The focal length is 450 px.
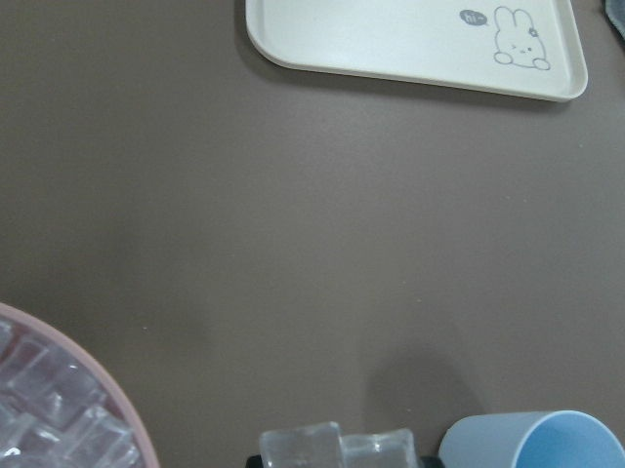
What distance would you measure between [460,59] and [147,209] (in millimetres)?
280

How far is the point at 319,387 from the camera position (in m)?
0.279

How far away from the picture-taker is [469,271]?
0.331 m

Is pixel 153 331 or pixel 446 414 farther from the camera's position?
pixel 446 414

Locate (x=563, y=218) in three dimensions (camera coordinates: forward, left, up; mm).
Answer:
(370, -204, 15)

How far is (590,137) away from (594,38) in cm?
11.7

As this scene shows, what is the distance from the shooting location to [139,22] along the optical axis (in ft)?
1.015

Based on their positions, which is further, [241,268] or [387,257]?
[387,257]

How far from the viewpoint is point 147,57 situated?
0.999 feet

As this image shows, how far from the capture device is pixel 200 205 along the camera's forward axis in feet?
0.946

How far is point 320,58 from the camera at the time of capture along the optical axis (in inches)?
13.36

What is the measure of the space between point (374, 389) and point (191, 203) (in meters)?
0.165

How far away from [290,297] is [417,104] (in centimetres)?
18.6

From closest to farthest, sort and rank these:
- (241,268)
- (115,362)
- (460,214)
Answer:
(115,362)
(241,268)
(460,214)

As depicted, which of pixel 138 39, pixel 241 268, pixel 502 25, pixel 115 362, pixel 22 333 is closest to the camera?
pixel 22 333

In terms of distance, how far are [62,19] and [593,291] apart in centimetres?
43.3

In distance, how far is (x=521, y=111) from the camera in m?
0.388

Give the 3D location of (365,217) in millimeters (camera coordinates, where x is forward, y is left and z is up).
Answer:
(319, -37, 13)

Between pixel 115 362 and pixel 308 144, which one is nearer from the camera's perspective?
pixel 115 362

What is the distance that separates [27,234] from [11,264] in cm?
1.9

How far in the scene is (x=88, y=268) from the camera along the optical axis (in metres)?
0.260

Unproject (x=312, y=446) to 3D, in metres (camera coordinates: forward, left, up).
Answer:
(0.162, 0.000, -0.075)

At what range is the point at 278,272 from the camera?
0.954 ft
